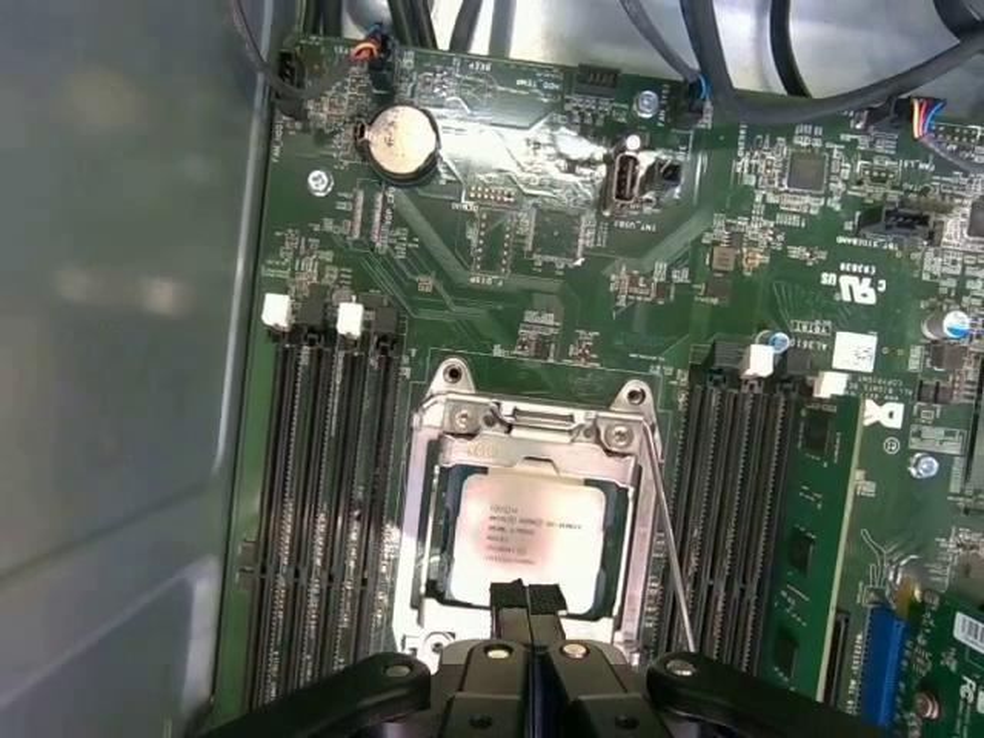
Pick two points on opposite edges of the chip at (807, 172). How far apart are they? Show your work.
True size ≈ 1.2 cm
Endpoints: (787, 172), (826, 172)
Size in pixels = 826 − 787 = 39 px
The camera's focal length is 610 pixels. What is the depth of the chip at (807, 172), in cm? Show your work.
Depth = focal length × true size ÷ size in pixels = 610 × 1.2 ÷ 39 = 18.8 cm
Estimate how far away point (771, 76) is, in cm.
19.7
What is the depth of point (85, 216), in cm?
10.9
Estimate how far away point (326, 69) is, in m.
0.183
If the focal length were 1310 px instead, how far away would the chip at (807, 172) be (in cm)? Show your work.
Depth = focal length × true size ÷ size in pixels = 1310 × 1.2 ÷ 39 = 40.3 cm
